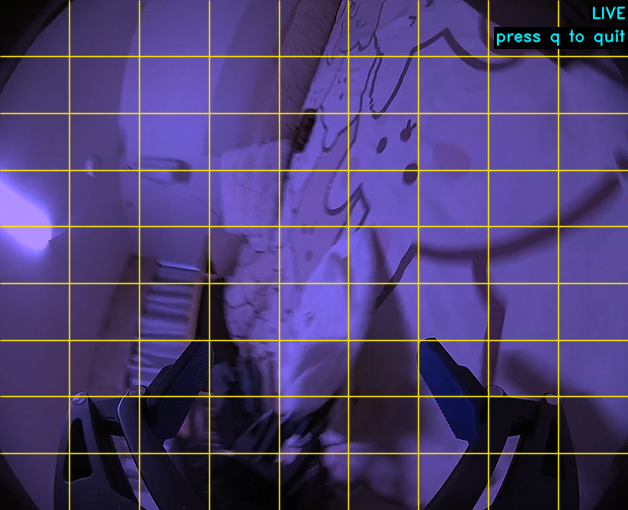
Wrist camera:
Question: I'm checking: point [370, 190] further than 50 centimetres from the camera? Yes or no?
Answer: no

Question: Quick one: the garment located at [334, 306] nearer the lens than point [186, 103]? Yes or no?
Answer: yes

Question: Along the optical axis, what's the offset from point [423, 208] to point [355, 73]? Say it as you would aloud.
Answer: seventeen centimetres

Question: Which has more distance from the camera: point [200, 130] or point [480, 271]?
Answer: point [200, 130]

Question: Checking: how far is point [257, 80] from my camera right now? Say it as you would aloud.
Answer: eighty-one centimetres

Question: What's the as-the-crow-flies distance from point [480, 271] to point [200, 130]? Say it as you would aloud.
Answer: one hundred thirty-six centimetres

